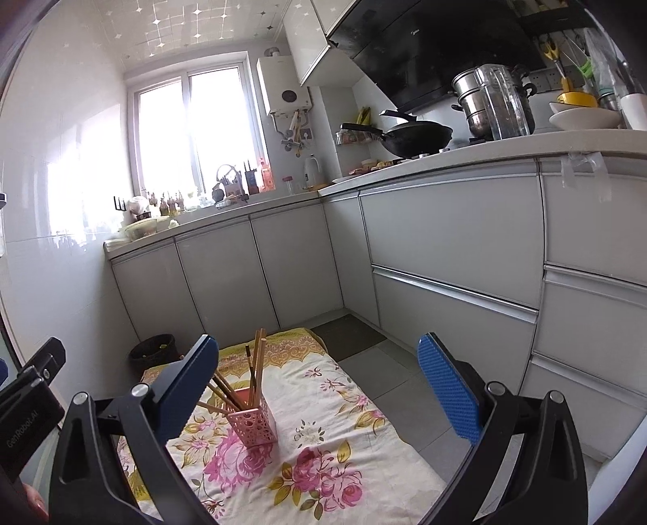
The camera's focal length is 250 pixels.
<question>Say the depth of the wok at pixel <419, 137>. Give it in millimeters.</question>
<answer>824 mm</answer>
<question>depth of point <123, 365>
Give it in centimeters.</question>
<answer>79.9 cm</answer>
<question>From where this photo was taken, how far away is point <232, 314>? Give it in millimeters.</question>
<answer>1247 mm</answer>
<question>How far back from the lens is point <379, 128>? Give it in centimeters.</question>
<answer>144.3 cm</answer>
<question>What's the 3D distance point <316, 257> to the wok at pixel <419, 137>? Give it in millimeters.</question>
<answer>815 mm</answer>
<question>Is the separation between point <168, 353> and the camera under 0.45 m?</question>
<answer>nope</answer>
